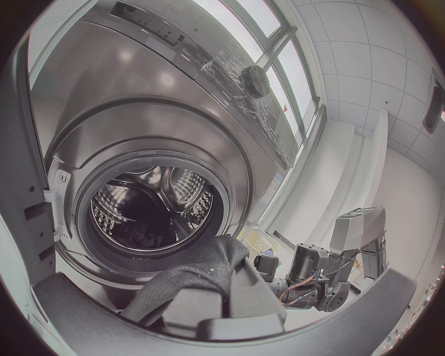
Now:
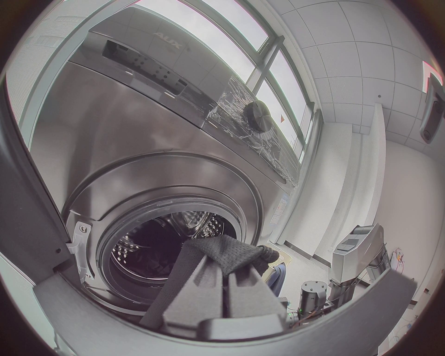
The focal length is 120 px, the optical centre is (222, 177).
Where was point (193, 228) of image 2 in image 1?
[183, 204]
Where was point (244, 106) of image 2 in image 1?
[242, 68]
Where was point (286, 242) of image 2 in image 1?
[275, 232]
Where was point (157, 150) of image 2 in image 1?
[146, 94]
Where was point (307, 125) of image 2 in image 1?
[310, 119]
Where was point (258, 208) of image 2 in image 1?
[249, 181]
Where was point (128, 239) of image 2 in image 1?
[117, 210]
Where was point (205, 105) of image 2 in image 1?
[200, 59]
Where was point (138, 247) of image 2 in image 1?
[125, 219]
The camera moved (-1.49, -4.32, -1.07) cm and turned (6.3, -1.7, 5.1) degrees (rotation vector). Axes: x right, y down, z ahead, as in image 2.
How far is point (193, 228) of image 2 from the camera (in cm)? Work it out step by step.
Same point in image 1: (183, 204)
Lens distortion: small
Without the rotation = (183, 204) rotated by (-6.3, 1.7, -5.1) degrees = (189, 221)
Shift in y = 221 - 228 = -7 px, too small to triangulate
Estimated depth ≈ 56.3 cm
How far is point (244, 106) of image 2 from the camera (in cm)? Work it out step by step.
Same point in image 1: (242, 68)
Lens distortion: too large to triangulate
Estimated depth ≈ 17.8 cm
